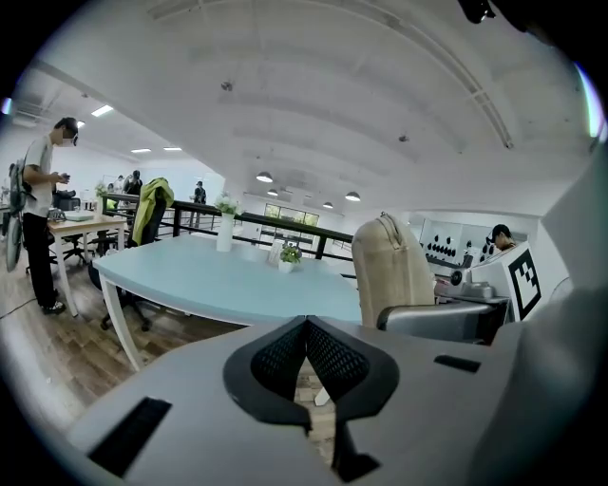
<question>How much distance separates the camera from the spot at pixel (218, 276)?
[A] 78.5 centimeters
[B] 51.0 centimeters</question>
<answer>B</answer>
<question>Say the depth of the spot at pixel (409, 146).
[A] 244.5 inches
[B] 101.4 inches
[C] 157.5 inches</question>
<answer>B</answer>
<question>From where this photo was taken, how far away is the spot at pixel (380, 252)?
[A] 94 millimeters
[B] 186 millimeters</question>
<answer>A</answer>
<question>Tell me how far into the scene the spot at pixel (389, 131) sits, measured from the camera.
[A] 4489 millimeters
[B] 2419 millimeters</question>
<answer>B</answer>
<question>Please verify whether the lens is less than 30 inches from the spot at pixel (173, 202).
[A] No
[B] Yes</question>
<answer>A</answer>
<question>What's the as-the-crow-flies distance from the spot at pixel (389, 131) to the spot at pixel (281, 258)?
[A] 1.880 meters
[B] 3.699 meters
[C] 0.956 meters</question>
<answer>B</answer>
